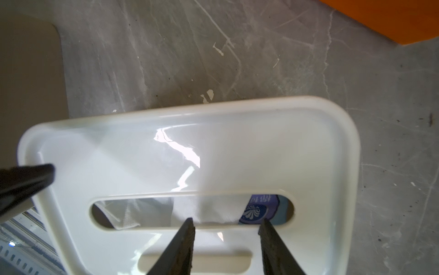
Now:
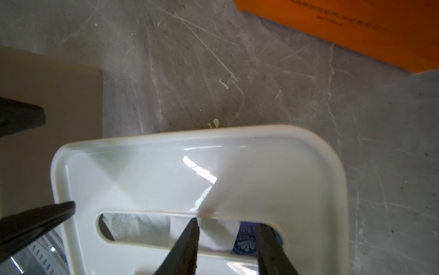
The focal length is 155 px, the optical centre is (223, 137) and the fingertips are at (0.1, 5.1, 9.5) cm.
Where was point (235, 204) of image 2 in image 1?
[240, 178]
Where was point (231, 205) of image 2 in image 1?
[236, 179]
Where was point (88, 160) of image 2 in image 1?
[65, 144]
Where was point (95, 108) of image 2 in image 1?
[55, 77]
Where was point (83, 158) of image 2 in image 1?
[59, 141]
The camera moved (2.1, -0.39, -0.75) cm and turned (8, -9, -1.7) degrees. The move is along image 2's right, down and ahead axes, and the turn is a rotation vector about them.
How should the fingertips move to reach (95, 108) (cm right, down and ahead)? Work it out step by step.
In image 1: (55, 77)
Lens distortion: small
With the camera's turn undone = (55, 77) rotated by (-8, 9, 1.7) degrees = (107, 103)
Parallax in x = 107 - 95 = 12 px
Pixels from centre = 107 - 223 = -116 px
Depth = (focal length * move right - pixels from centre * move ahead) / parallax = (155 * 2.1 - (-116) * (-0.75)) / 12 = (325.5 - 87) / 12 = 238.5 / 12 = 19.9 cm
Right of the camera: about -16.7 cm
Down from the camera: about -3.5 cm
From the fingertips = (right, down, depth) - fingertips = (-16.7, -3.5, 19.9) - (0.1, 5.1, 9.5) = (-16.8, -8.6, 10.4) cm
Would the fingertips close on that exact spot? no
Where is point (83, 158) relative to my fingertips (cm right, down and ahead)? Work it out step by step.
In image 1: (59, 141)
Lens distortion: small
With the camera's turn undone = (59, 141) rotated by (-8, 9, 1.7) degrees = (102, 157)
Parallax in x = 102 - 83 = 19 px
Pixels from centre = 102 - 223 = -121 px
Depth = (focal length * move right - pixels from centre * move ahead) / parallax = (155 * 2.1 - (-121) * (-0.75)) / 19 = (325.5 - 90.75) / 19 = 234.75 / 19 = 12.4 cm
Right of the camera: about -11.3 cm
Down from the camera: about 1.5 cm
From the fingertips = (right, down, depth) - fingertips = (-11.3, 1.5, 12.4) - (0.1, 5.1, 9.5) = (-11.4, -3.6, 2.9) cm
Would the fingertips close on that exact spot? no
